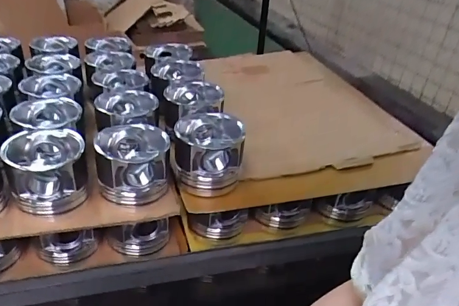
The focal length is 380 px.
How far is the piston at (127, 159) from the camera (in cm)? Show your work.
Opposite edges: (131, 124), (131, 206)
Real span: about 13.0 cm
Span in pixels = 206 - 124 = 82 px
Distance from the camera = focal length * real span / span in pixels = 380 * 13.0 / 82 = 60.2 cm
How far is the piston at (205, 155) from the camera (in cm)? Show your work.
Opposite edges: (209, 112), (209, 197)
Real span: about 14.3 cm
Span in pixels = 197 - 112 = 85 px
Distance from the camera = focal length * real span / span in pixels = 380 * 14.3 / 85 = 63.9 cm
